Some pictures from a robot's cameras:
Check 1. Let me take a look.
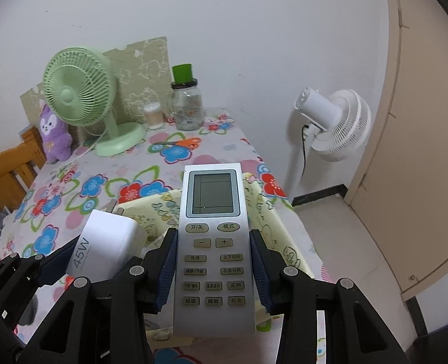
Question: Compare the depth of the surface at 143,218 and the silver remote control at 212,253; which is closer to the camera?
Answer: Looks like the silver remote control at 212,253.

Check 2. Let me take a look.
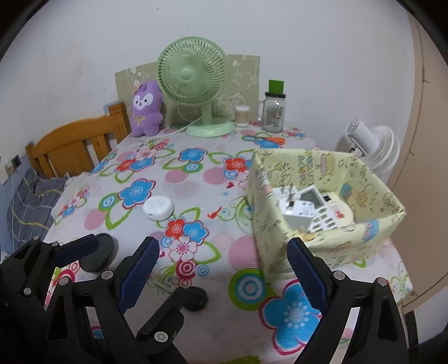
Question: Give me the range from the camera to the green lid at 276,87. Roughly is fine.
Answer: The depth is 46 cm.

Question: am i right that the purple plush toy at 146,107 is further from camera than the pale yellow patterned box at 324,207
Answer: yes

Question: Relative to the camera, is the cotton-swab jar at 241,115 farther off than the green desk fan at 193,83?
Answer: yes

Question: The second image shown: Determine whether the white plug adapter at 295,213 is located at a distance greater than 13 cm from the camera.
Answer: yes

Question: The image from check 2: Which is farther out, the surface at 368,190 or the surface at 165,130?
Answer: The surface at 165,130 is more distant.

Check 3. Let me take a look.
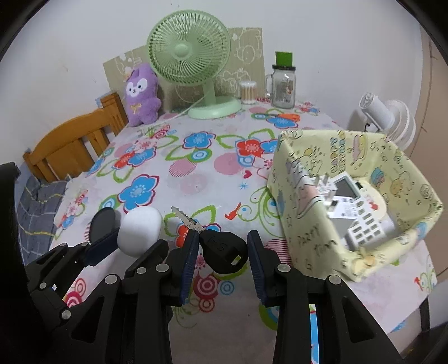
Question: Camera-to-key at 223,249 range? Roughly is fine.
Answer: About 11 cm.

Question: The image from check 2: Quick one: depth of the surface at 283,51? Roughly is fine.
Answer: Roughly 47 cm from the viewpoint.

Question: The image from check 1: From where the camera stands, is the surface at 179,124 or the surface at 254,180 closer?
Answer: The surface at 254,180 is in front.

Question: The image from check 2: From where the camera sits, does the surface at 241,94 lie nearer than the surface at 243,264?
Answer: no

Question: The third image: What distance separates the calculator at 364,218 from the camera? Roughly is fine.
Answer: The calculator at 364,218 sits about 15 cm away.

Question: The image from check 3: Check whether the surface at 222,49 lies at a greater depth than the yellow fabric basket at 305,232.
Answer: yes

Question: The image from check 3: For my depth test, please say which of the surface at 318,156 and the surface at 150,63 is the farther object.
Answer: The surface at 150,63 is farther.

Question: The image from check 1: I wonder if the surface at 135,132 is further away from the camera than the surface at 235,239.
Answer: yes

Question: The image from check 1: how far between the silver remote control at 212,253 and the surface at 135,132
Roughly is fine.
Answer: About 51 cm apart.

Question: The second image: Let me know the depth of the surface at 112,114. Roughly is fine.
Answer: Maybe 56 cm.

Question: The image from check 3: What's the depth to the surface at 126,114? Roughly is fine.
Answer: 58 cm or so.

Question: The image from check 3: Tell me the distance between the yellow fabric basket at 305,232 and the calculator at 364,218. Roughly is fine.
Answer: Just about 11 cm.

